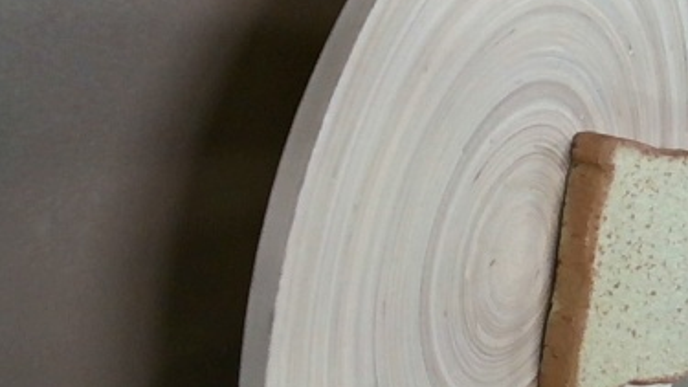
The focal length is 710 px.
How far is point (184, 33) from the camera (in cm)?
15.4
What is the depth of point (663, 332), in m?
0.323
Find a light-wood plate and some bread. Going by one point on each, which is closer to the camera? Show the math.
Light-wood plate: pixel (538, 4), depth: about 23.1 cm
Bread: pixel (659, 224), depth: about 30.6 cm
Comparison: 23.1 < 30.6
Closer to the camera: light-wood plate
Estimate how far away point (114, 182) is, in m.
0.147
